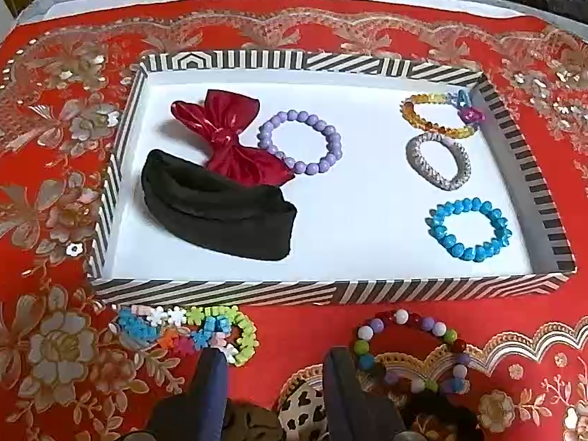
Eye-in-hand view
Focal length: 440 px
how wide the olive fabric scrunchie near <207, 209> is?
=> 4.7cm
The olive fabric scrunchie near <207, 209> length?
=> 9.7cm
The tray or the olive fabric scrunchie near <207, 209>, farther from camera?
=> the tray
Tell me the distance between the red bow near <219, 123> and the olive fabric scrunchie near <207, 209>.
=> 10.6cm
